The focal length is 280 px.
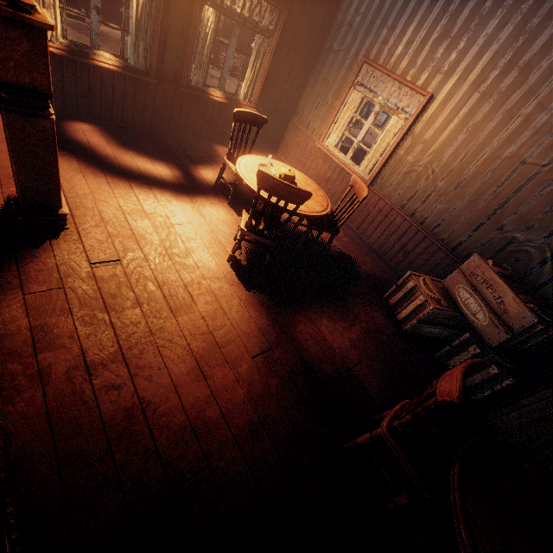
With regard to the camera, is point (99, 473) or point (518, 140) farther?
point (518, 140)

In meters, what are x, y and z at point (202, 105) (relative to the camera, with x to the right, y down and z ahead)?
(-1.37, -3.15, 5.11)

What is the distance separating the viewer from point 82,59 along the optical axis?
371 cm

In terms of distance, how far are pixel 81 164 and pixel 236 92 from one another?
129 inches

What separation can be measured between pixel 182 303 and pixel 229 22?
26.6 m

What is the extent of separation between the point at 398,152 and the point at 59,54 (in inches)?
203

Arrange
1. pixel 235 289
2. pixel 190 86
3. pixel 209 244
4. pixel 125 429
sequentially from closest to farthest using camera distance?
pixel 125 429 < pixel 235 289 < pixel 209 244 < pixel 190 86

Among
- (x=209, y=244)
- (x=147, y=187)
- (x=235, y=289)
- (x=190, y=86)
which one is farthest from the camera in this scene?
(x=190, y=86)

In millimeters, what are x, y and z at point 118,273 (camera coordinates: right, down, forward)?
(-1509, -29, 2646)

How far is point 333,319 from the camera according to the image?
137 inches

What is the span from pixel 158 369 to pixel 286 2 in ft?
19.7

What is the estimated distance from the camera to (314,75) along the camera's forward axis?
581 centimetres

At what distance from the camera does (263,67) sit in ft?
17.0

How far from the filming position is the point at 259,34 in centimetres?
477

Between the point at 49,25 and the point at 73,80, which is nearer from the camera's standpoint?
the point at 49,25

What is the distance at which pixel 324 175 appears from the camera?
5996 mm

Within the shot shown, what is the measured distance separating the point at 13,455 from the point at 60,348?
26.4 inches

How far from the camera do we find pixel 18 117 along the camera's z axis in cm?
199

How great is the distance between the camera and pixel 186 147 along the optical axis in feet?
16.7

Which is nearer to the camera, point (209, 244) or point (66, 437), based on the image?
point (66, 437)

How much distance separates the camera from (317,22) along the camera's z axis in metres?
5.19

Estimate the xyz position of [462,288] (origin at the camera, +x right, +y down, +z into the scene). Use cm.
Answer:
(248, 16, 369)

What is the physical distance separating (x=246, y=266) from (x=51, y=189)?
203cm
